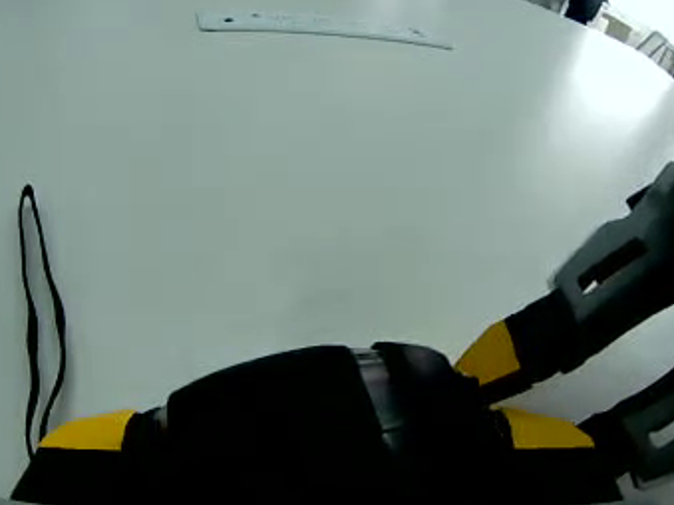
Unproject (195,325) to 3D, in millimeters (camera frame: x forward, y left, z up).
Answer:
(159, 56, -29)

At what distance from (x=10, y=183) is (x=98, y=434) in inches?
6.86

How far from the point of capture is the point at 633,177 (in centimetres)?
35.5

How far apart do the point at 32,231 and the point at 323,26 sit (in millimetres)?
363

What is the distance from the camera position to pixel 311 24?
0.403 meters

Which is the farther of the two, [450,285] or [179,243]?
[450,285]

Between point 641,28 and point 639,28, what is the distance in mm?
30

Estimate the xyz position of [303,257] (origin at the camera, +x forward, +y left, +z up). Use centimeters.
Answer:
(19.4, 1.6, -0.2)

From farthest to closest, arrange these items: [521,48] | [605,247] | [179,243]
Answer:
[521,48] > [179,243] > [605,247]

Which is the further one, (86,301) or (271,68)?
(271,68)

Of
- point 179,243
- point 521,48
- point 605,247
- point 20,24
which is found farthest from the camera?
point 521,48

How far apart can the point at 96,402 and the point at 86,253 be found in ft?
0.234

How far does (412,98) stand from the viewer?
13.02 inches

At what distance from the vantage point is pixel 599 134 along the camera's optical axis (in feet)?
1.333

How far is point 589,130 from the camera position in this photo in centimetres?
40.5

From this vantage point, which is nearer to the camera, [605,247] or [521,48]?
[605,247]

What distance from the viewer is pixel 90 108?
234 millimetres

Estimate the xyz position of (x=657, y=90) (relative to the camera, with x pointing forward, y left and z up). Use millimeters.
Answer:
(808, -849, 412)

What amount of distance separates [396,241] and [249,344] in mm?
95

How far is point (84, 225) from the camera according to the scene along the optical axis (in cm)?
17.5

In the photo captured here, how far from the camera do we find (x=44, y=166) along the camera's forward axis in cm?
19.3

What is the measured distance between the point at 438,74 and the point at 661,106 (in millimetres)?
699

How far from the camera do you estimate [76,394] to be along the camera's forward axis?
12.7cm
